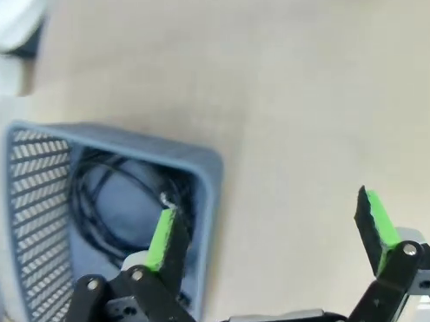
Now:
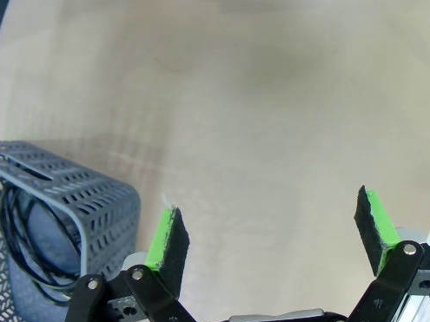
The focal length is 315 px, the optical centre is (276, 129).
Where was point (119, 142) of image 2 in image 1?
[199, 110]
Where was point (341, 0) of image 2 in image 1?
out of view
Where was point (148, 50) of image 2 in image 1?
[222, 24]
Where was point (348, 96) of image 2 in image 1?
[398, 58]
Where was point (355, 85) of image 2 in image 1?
[403, 48]
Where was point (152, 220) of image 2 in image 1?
[235, 179]
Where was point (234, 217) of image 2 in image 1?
[311, 166]
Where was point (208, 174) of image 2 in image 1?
[286, 131]
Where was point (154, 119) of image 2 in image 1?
[233, 86]
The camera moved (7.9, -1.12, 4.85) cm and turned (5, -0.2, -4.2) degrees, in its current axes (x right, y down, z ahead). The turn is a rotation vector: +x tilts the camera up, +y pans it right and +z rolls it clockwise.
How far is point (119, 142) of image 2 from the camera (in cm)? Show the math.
Match in image 1: (199, 110)
Lens distortion: too large to triangulate
Depth by eye ≈ 30.3 cm
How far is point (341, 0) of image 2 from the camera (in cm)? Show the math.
Match in image 1: out of view, so can't triangulate
Depth by eye ≈ 30.2 cm
